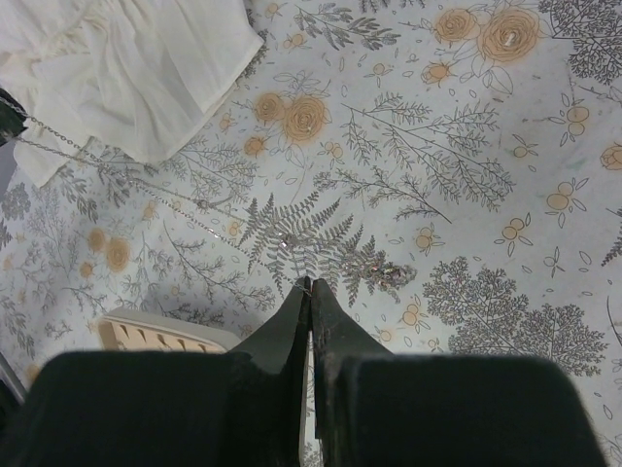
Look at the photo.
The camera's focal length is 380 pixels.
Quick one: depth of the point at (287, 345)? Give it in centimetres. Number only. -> 8.2
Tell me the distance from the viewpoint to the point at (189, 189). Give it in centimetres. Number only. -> 39.3
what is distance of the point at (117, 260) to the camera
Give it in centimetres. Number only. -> 43.0
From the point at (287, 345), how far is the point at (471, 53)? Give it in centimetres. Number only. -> 29.2
